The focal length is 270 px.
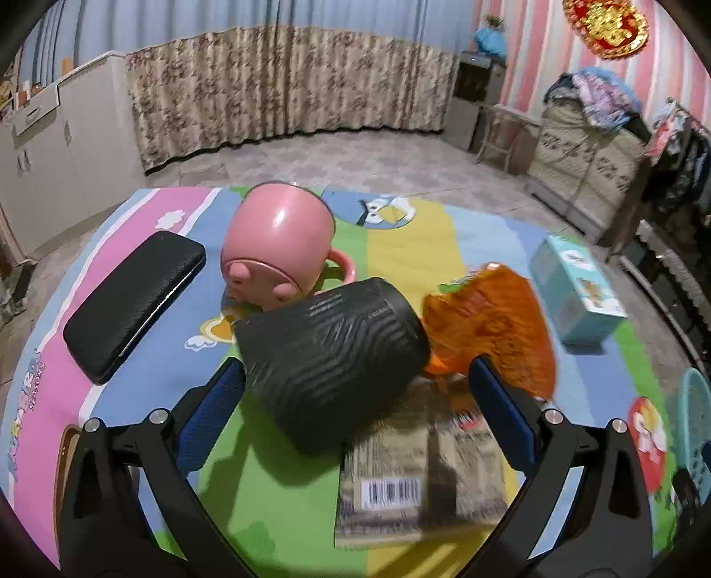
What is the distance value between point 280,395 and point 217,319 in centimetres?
11.8

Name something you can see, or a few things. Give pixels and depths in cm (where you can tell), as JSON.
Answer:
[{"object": "black ribbed cup", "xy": [331, 356], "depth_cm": 10.3}, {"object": "pink mug", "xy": [276, 254], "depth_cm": 16.3}, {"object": "light blue box", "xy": [578, 289], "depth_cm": 18.3}, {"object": "barcode", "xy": [391, 493], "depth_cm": 10.9}, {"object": "orange wrapper", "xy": [493, 329]}, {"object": "black case", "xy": [133, 303], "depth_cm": 16.6}]

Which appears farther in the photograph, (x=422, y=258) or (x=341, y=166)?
(x=341, y=166)

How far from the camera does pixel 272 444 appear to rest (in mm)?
130

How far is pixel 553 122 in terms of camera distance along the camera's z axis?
4.301 feet

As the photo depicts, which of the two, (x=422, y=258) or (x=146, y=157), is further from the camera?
(x=146, y=157)

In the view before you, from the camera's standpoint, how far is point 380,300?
11.7cm

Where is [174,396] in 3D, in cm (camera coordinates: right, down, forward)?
(-11.5, 7.2, 13.6)

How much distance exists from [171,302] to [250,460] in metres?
0.142

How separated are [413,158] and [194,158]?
5.394 feet

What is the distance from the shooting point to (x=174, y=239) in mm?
222

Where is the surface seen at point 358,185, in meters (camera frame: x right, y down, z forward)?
(0.016, -0.529, 1.425)

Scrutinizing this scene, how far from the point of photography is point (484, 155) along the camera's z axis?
216.2cm

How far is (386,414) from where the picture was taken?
5.54 inches

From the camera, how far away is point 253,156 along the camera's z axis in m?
1.655

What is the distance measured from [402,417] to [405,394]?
0.015m

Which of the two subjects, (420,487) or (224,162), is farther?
(224,162)

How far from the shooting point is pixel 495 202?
1.506 meters
